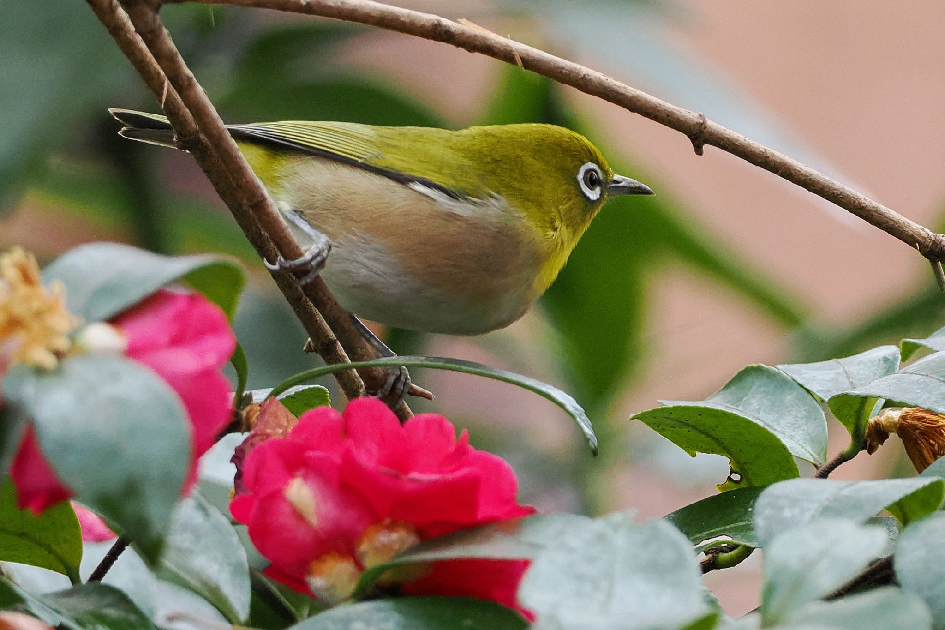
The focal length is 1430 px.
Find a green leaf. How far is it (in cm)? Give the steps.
Location: (459, 368)
Endpoints: (278, 384), (589, 418)
Apparent span = √((589 − 278)² + (418 − 384)²) = 313 px
Real span ≈ 6.4 cm
Distance = focal length × real span / apparent span = 1430 × 6.4 / 313 = 29.2 cm
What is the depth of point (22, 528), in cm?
29.3
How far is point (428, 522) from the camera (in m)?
0.28
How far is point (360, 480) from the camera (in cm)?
27.9
